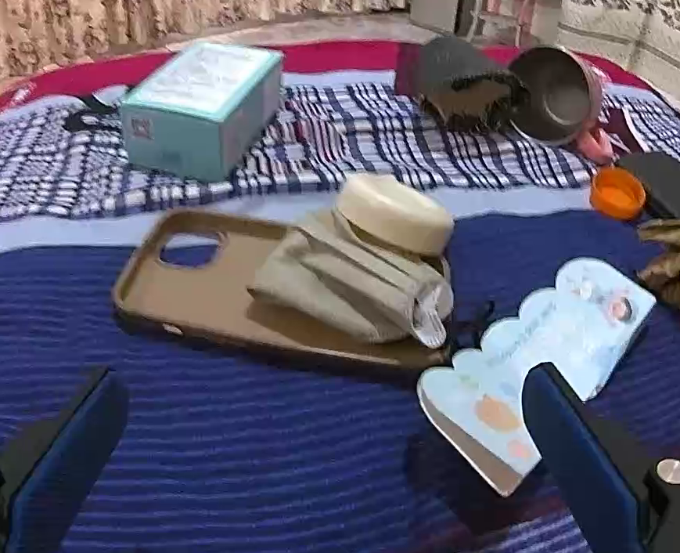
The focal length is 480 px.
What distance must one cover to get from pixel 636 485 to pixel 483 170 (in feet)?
0.900

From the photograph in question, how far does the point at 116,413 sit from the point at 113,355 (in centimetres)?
9.5

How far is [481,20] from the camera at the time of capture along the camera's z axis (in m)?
2.373

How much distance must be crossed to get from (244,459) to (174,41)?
2.366 meters

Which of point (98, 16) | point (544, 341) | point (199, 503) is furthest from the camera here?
point (98, 16)

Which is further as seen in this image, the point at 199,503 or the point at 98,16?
the point at 98,16

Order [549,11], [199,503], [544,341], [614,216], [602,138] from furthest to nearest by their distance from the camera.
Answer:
[549,11]
[602,138]
[614,216]
[544,341]
[199,503]

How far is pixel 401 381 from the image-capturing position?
187 mm

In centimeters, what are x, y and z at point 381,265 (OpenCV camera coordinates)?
(1.7, -0.5, 19.5)

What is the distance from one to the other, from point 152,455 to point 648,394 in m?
0.206

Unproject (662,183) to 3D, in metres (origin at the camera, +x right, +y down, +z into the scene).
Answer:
(0.233, -0.061, 0.287)

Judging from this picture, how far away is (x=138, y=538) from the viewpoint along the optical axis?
132mm

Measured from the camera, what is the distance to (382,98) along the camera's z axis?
36.0 centimetres

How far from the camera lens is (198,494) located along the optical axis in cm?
14.7

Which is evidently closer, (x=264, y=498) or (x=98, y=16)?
(x=264, y=498)

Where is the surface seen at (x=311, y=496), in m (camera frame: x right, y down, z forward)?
(-0.009, 0.074, 0.150)

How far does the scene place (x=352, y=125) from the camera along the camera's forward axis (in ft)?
1.048

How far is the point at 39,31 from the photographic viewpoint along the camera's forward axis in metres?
1.610

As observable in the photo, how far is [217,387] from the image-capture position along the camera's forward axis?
17.9 centimetres

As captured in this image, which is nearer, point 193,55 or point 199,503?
point 199,503

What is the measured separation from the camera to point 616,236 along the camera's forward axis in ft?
0.869

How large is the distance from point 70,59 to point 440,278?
2.237m

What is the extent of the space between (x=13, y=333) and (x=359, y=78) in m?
0.318
